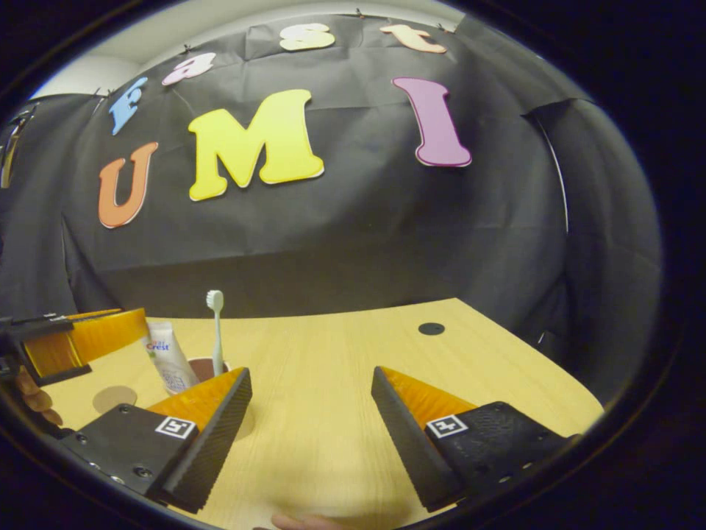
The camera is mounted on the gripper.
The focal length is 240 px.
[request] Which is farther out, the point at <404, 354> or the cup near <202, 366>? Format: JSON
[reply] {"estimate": "point at <404, 354>"}
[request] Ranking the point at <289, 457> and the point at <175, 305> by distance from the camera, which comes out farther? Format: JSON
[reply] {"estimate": "point at <175, 305>"}
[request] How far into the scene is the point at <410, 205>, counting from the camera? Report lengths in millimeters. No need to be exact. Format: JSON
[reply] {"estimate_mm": 510}
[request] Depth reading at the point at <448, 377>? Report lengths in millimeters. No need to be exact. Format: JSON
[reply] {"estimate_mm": 278}
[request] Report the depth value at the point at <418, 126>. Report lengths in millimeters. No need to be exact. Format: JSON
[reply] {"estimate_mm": 474}
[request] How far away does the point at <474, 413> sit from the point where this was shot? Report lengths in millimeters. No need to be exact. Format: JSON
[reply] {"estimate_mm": 72}
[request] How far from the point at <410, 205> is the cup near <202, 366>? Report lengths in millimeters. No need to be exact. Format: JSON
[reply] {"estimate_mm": 499}
